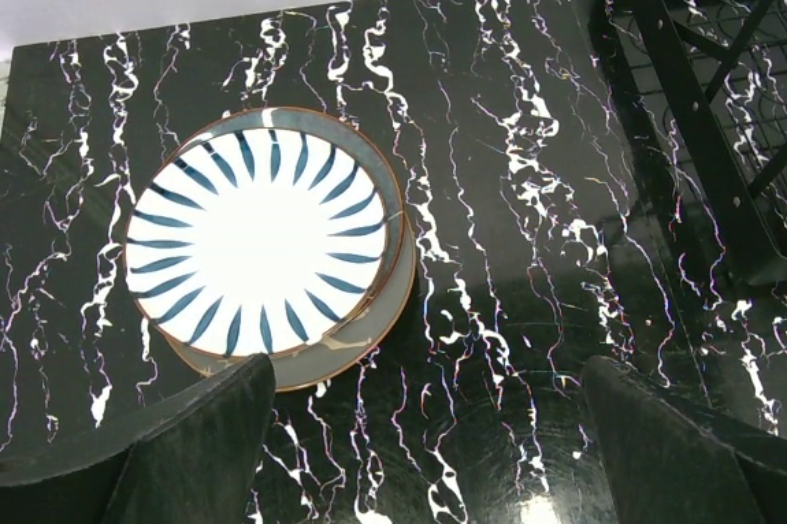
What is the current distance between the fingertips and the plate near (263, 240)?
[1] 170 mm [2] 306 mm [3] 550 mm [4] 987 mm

[2]

